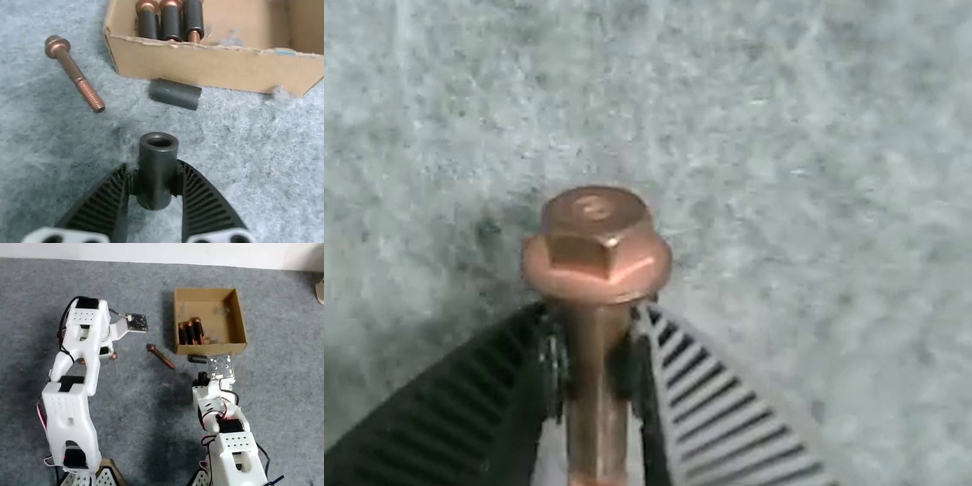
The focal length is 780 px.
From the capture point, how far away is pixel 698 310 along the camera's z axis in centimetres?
15.9

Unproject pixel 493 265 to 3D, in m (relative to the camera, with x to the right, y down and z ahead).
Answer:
(-0.030, 0.004, 0.150)

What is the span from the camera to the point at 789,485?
8.8cm

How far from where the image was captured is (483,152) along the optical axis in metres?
0.137

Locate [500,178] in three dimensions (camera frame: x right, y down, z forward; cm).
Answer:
(-2.7, -1.2, 14.0)

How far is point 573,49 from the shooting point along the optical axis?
12.9cm

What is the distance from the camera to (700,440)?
9.5 cm

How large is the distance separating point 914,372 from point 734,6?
0.299 feet

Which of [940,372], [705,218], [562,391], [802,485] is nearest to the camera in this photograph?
[802,485]

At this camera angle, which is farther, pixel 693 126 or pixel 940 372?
pixel 940 372

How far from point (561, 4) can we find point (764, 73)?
3.7 cm

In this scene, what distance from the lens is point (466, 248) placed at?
0.147m

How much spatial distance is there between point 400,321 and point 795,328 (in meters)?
0.080

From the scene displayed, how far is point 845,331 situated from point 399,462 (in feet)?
0.334

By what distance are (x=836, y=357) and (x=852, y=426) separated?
0.067 feet

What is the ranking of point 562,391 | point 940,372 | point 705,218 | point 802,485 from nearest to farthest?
1. point 802,485
2. point 562,391
3. point 705,218
4. point 940,372

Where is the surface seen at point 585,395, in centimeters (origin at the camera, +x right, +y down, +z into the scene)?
(-1.0, 2.5, 12.9)

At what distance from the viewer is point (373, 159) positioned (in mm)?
136

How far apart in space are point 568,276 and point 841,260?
0.207 ft

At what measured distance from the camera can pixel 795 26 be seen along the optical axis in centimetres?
13.2

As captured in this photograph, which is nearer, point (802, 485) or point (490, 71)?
point (802, 485)

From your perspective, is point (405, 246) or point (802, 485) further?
point (405, 246)

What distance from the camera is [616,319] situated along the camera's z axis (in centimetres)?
12.2
